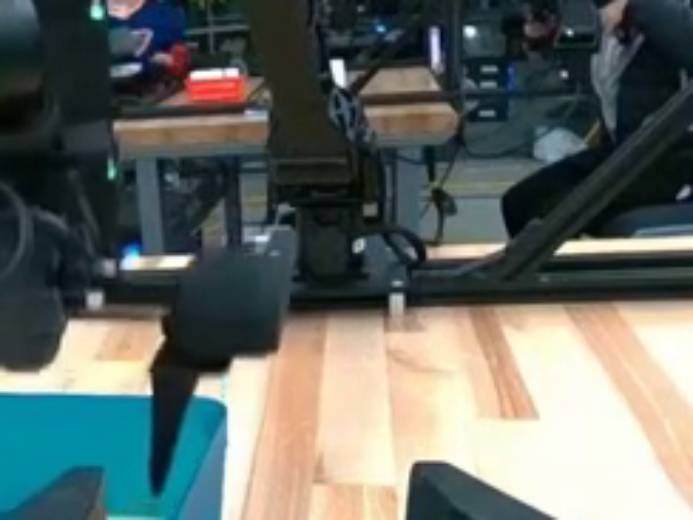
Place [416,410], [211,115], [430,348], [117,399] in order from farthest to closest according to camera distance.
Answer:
[211,115] > [430,348] > [416,410] > [117,399]

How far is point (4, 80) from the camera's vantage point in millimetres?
274

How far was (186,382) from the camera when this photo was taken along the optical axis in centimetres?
34.4

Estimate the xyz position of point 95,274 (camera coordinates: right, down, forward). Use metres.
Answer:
(-0.086, 0.005, 0.306)

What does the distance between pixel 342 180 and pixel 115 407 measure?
0.324 meters

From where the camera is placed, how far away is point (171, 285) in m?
0.344

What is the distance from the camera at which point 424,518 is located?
100mm

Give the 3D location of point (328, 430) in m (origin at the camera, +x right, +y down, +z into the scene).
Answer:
(-0.013, 0.104, 0.559)

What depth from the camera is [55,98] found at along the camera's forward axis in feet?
1.011

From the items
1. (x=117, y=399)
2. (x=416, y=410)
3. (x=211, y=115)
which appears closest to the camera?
(x=117, y=399)

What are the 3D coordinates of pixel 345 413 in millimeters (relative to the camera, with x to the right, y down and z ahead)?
(-3, 98, 587)

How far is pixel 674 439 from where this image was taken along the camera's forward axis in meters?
0.551

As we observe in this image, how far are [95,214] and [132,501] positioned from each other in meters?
0.197

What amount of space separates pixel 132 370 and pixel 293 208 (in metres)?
0.194

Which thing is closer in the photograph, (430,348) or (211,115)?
(430,348)

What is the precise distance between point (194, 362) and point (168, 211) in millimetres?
1729

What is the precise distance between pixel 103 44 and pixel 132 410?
0.648 feet

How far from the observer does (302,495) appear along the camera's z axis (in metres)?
0.484

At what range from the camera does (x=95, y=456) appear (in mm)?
458

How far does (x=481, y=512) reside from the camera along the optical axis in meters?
0.091

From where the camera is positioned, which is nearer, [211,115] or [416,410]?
[416,410]
